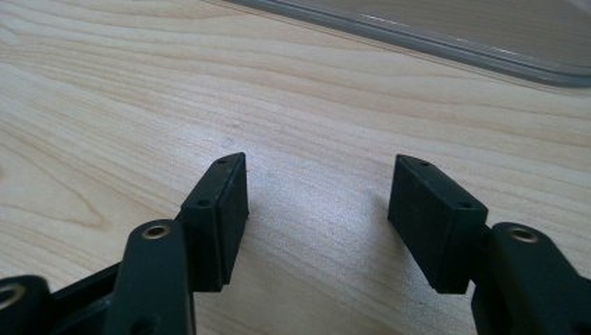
Of point column 191, row 52 and point column 240, row 196, the one in front from the camera's view is point column 240, row 196.
Depth comparison of point column 113, row 101 and point column 211, row 316: the farther is point column 113, row 101.
The estimated depth of point column 310, row 55 from the camera is 155 millimeters.
Between point column 409, row 212 and point column 576, row 242, the object deeper in the scene is point column 576, row 242.
The vector from point column 409, row 212 to point column 240, row 196 has a length of 49 millimeters.
